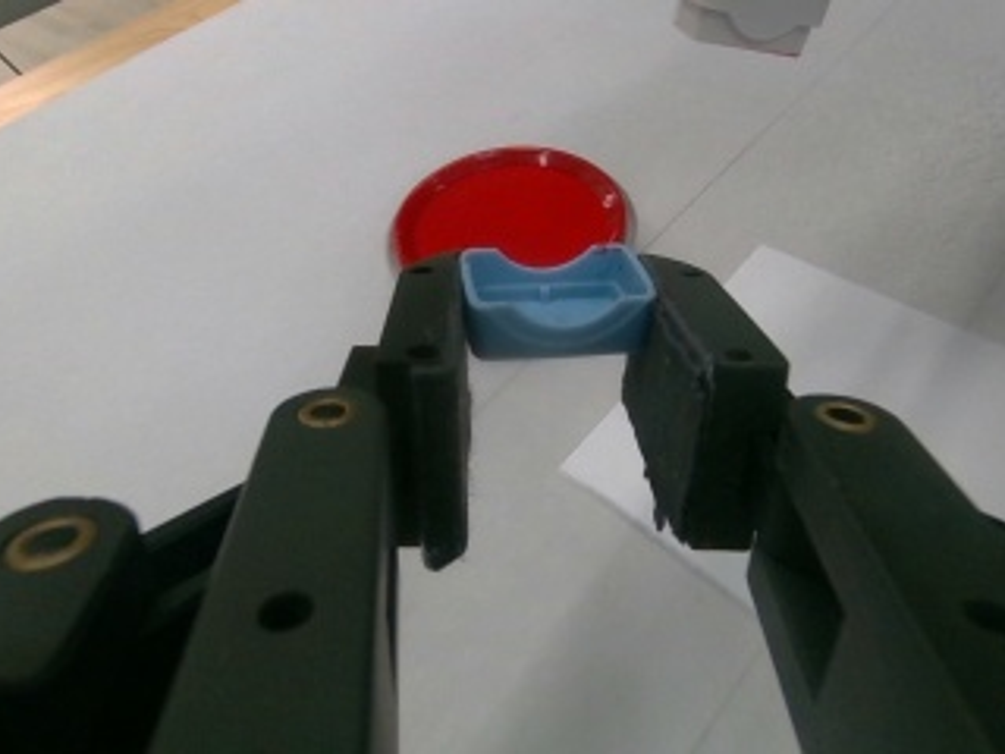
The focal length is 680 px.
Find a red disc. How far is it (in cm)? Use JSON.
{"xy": [513, 205], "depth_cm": 22.8}
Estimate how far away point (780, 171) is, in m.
0.243
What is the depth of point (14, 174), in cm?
29.8
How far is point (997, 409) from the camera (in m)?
0.177
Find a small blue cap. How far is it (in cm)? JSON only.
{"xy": [554, 303], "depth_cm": 8.6}
